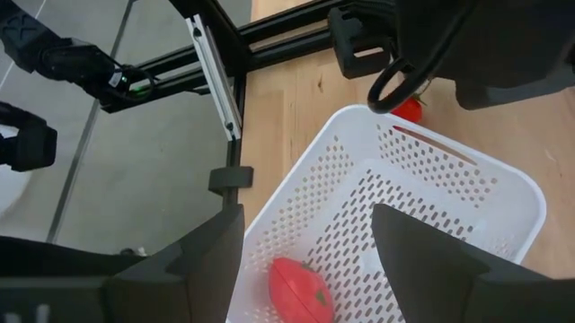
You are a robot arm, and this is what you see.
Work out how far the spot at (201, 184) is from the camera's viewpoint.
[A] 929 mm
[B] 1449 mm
B

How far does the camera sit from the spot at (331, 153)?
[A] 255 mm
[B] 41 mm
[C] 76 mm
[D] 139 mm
A

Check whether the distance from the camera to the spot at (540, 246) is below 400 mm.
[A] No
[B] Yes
B

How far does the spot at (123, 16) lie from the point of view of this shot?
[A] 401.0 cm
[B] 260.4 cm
B

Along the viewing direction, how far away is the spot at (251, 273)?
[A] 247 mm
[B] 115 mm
A

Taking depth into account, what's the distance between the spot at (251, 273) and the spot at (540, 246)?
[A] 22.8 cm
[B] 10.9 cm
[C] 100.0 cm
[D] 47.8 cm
A

